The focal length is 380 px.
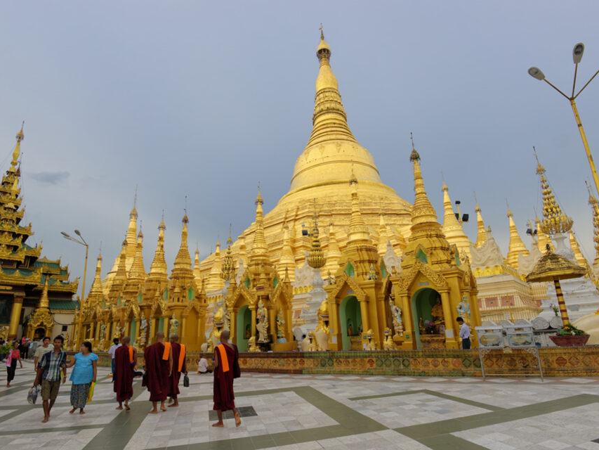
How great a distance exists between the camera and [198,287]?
20.4 metres

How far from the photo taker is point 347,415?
5.71m

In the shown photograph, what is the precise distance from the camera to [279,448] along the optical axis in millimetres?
4231

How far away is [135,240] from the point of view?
39674 millimetres

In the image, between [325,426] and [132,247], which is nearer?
[325,426]

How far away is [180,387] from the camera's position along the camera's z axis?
33.2 ft

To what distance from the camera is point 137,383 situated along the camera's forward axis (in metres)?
11.7

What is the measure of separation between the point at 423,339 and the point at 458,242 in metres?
14.0

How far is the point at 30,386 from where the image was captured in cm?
1148

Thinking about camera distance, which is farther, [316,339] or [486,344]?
[316,339]

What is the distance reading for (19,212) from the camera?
124 feet

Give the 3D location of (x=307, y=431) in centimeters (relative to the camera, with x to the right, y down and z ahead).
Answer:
(11, 267, 488)

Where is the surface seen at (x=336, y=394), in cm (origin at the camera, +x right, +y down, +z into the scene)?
(75, 341, 757)

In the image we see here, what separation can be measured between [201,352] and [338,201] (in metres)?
22.4

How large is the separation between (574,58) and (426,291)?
8244 mm

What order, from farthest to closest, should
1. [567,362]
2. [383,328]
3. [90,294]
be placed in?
[90,294], [383,328], [567,362]

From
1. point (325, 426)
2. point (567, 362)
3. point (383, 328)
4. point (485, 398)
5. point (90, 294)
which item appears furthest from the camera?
point (90, 294)

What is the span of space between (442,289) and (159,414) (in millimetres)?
8942

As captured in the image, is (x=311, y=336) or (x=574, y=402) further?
(x=311, y=336)

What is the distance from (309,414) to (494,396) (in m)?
3.43

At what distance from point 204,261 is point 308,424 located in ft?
111

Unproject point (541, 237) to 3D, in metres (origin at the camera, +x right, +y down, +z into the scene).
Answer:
(17.60, 0.91, 27.39)

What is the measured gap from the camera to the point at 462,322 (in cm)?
1084
